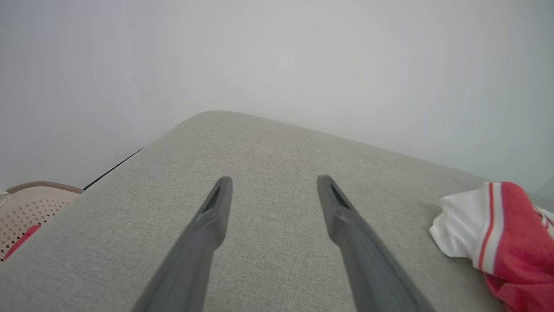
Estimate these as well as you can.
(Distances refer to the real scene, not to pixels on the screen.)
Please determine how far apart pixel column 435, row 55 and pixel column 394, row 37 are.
Approximately 11.1 cm.
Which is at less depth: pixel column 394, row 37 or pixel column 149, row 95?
Pixel column 394, row 37.
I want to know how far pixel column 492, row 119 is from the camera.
Approximately 54.9 cm.
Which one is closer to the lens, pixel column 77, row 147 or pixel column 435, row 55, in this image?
Pixel column 435, row 55.
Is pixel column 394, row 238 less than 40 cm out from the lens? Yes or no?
Yes.
